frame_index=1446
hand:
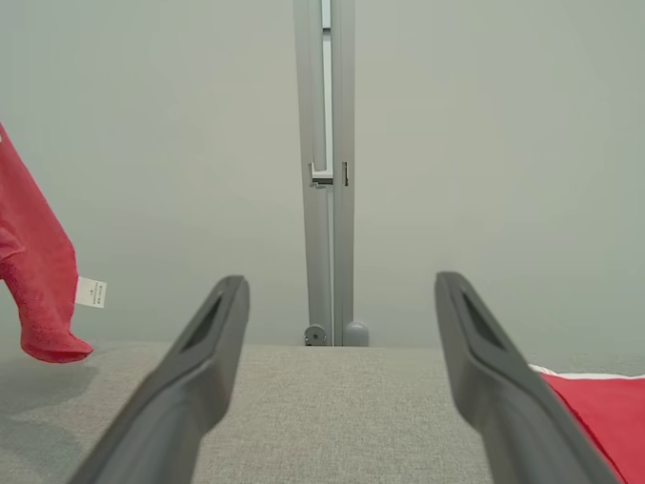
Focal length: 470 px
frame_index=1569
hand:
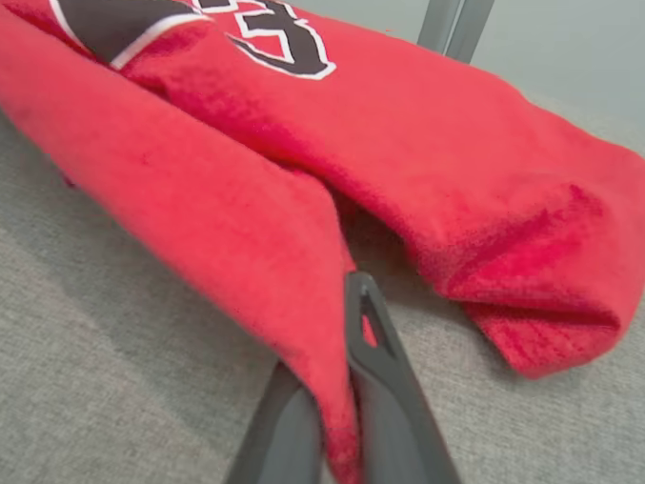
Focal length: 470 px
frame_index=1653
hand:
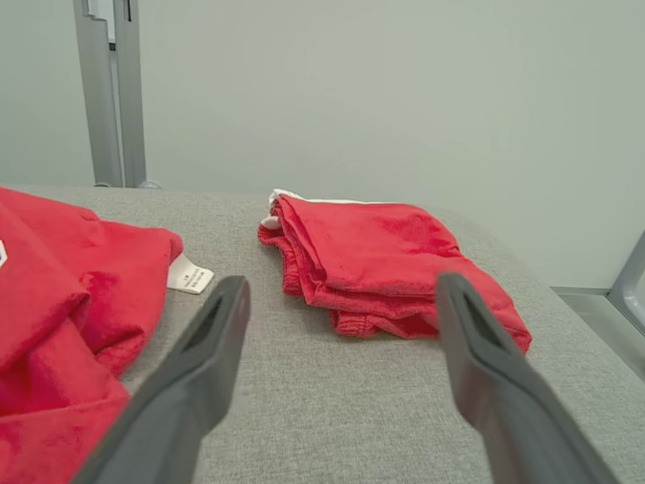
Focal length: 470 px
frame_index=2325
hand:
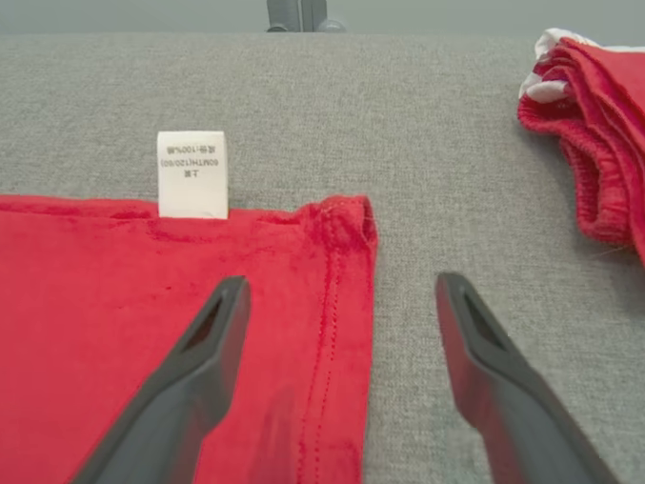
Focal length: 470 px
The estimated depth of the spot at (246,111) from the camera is 242 mm.
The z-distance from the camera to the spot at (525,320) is 160 mm.
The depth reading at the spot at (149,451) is 65 mm.
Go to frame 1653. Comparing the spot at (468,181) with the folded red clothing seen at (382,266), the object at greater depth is the spot at (468,181).
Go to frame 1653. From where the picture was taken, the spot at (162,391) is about 78 mm away.
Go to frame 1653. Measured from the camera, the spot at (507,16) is 696 mm away.
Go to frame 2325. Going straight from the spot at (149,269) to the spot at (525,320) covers 135 mm.
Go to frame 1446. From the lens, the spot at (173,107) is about 682 mm away.
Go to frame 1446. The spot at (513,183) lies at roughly 670 mm from the camera.
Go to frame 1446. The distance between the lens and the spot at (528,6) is 601 mm.
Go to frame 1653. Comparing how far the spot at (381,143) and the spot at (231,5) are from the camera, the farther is the spot at (381,143).
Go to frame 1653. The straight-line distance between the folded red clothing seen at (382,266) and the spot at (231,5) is 503 mm.
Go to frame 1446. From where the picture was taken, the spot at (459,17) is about 615 mm away.
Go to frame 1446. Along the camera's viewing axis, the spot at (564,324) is 723 mm out.
